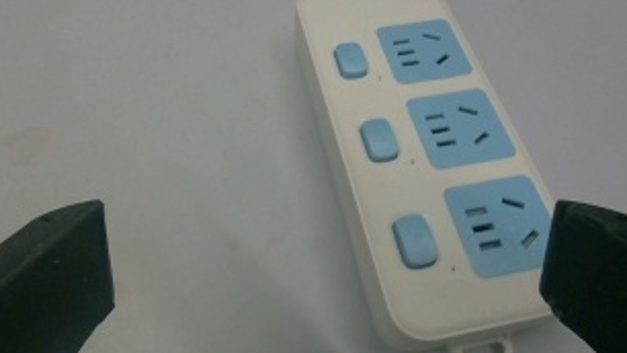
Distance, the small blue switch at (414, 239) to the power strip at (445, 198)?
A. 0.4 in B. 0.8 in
B.

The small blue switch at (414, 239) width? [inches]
0.5 in.

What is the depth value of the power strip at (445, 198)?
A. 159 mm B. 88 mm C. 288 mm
A.

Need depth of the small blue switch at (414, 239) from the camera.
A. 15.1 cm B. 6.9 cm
A.

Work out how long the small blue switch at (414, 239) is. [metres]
0.018 m.

